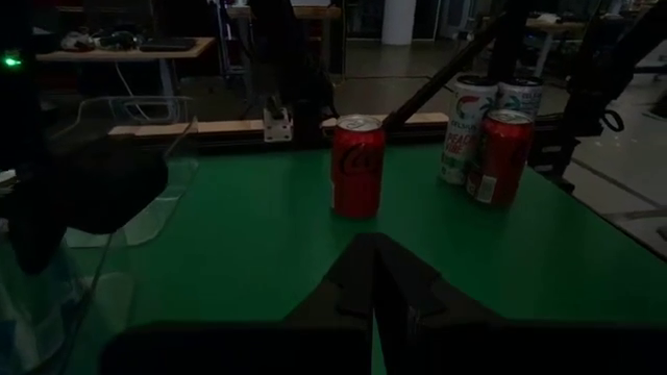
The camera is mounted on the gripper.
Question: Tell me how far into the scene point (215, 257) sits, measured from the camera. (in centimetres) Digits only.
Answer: 37.3

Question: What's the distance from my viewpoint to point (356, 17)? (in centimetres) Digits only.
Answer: 500.2

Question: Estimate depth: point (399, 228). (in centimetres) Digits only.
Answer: 42.6

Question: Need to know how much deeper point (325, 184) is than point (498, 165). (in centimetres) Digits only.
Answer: 7.7

